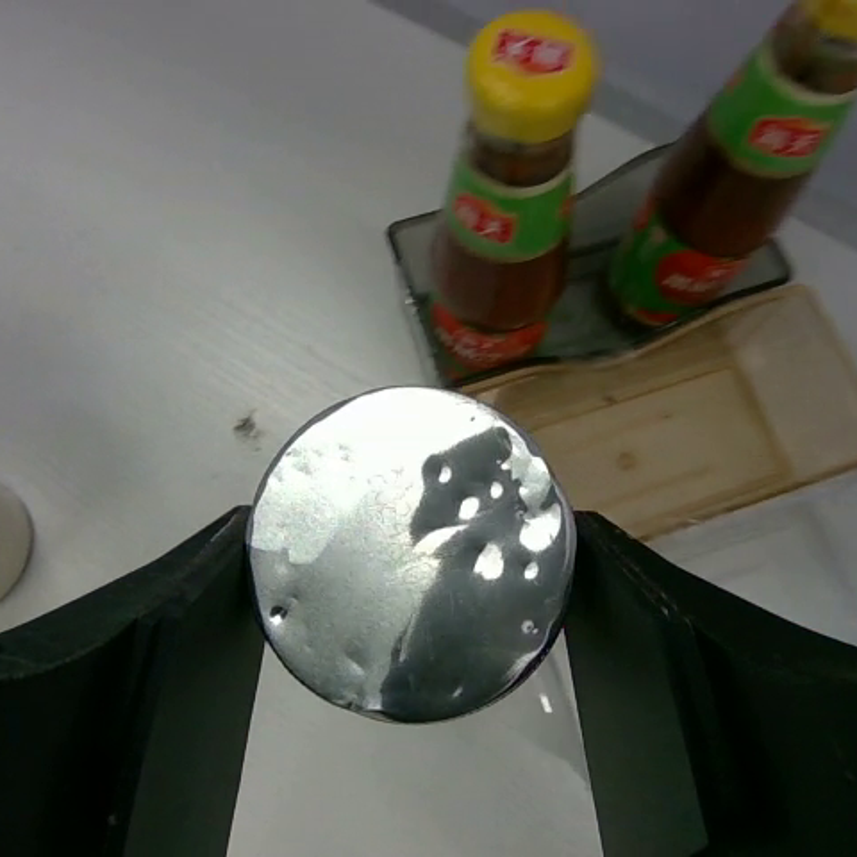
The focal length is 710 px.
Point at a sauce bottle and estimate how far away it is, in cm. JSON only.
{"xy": [731, 179], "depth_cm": 24.2}
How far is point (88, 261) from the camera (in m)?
0.371
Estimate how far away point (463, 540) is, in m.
0.117
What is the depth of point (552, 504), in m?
0.119
